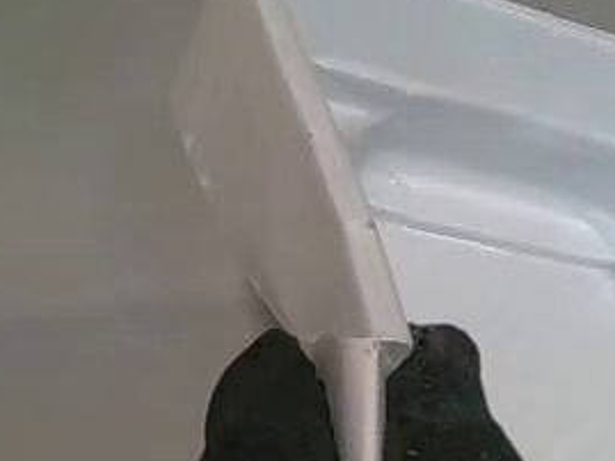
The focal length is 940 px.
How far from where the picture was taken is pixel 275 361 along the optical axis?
7.9 cm

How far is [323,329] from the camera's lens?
9.3cm

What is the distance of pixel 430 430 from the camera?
0.073 metres

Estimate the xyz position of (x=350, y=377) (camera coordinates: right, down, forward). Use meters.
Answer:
(0.004, 0.013, 0.082)

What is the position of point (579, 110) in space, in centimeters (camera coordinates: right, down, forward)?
(5.2, -2.3, 18.3)

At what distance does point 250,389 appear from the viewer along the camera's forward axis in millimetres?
75

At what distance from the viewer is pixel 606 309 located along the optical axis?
185mm

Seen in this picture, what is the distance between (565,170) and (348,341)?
11.8cm

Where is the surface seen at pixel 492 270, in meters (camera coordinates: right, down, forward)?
(0.035, 0.008, 0.180)

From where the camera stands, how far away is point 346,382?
0.082 m

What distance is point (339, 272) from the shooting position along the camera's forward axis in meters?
0.094

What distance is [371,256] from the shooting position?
9.4 cm

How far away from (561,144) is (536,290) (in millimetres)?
29

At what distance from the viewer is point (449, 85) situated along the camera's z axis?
174mm
